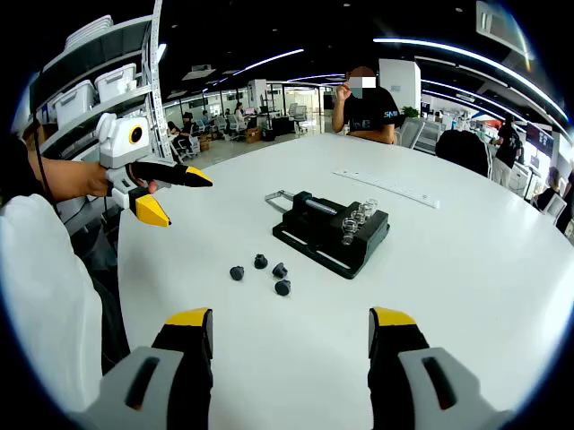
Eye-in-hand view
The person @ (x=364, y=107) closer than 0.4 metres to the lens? no
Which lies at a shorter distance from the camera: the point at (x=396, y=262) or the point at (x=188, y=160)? point at (x=396, y=262)
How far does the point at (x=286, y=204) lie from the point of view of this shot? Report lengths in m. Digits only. 0.383
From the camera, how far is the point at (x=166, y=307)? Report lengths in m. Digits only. 0.196
